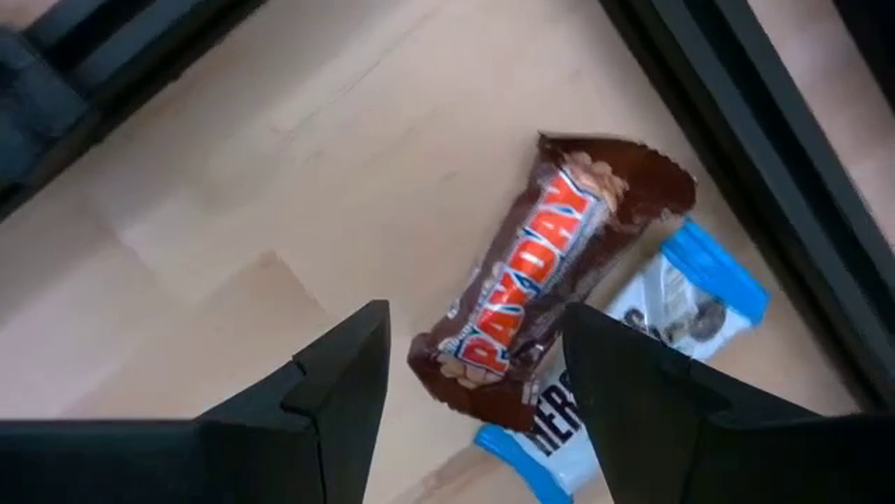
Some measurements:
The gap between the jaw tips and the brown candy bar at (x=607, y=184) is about 2 inches.
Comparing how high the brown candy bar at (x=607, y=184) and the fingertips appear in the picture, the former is higher.
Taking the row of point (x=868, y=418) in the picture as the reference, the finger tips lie above it.
